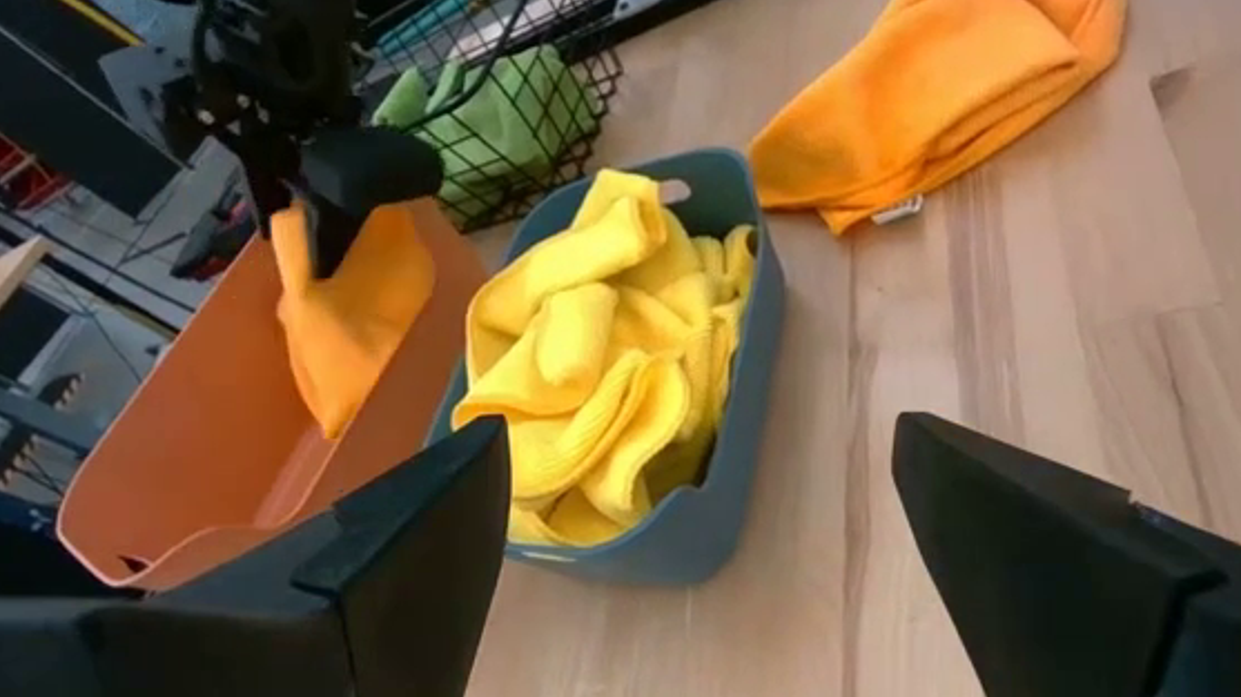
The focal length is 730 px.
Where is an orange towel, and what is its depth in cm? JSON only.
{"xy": [997, 32], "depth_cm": 37.2}
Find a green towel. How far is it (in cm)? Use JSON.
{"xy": [531, 90], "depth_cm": 53.3}
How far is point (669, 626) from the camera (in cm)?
31.4
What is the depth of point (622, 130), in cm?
58.8
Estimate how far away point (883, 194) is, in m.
0.377
